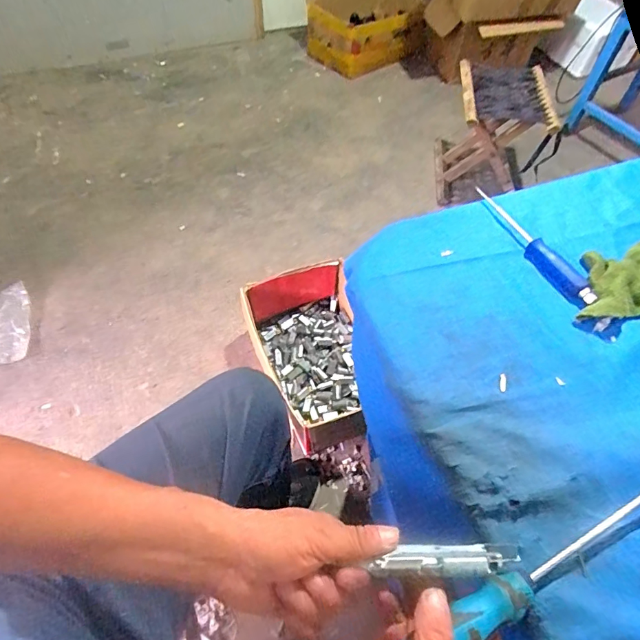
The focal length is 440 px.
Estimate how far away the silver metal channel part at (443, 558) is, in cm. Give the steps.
Opposite edges: (371, 561), (521, 560)
Actual size across the line of sight ≈ 10.7 cm
Apparent size = √((521 − 371)² + (561 − 560)²) = 150 px
Distance = focal length × actual size / apparent size = 440 × 10.7 / 150 = 31.4 cm
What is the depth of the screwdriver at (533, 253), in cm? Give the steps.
Opposite edges: (475, 189), (595, 301)
Actual size across the line of sight ≈ 18.5 cm
Apparent size = √((595 − 475)² + (301 − 189)²) = 164 px
Distance = focal length × actual size / apparent size = 440 × 18.5 / 164 = 49.6 cm
